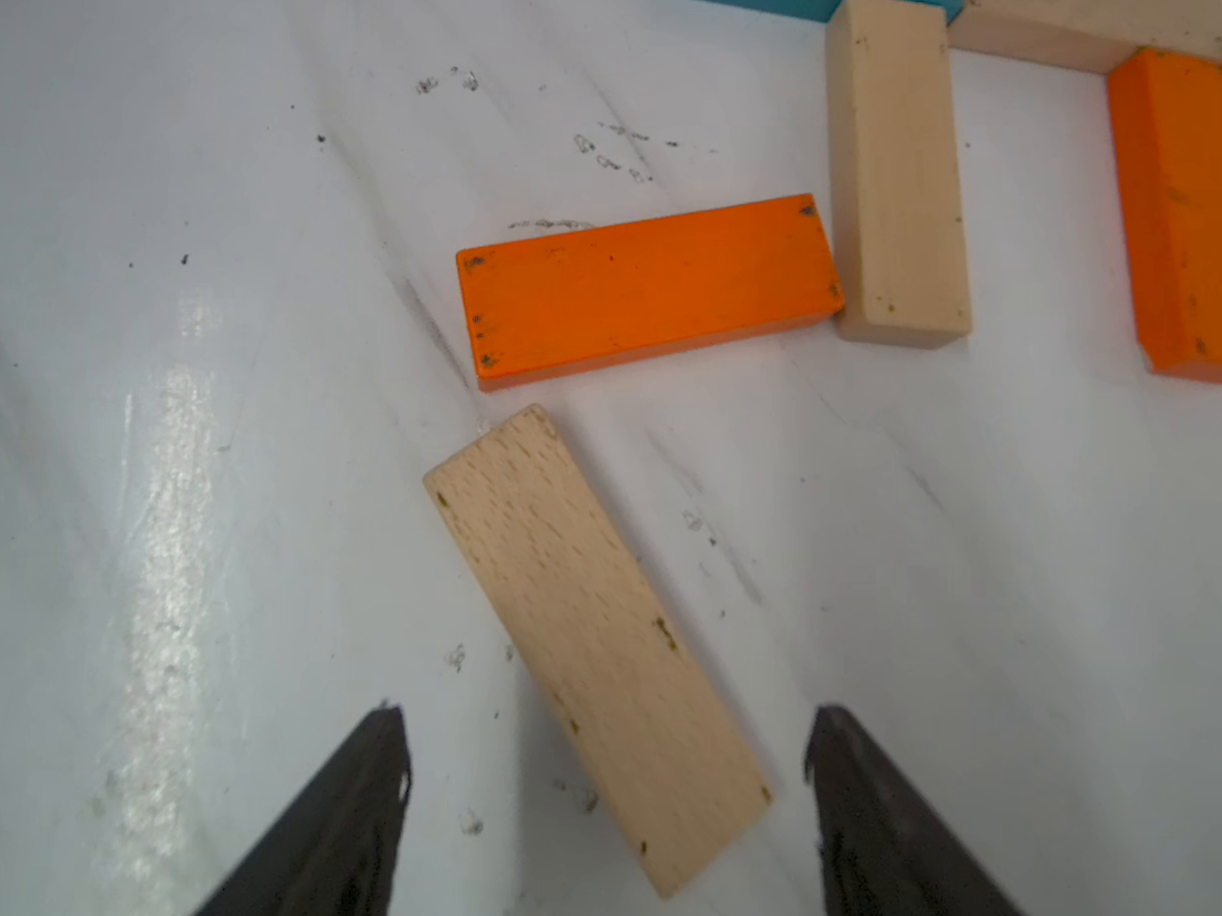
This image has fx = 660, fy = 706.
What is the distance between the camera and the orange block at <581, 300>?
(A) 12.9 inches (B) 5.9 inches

B

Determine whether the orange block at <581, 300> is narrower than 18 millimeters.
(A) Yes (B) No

B

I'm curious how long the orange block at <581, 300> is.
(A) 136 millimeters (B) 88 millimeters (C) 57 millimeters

B

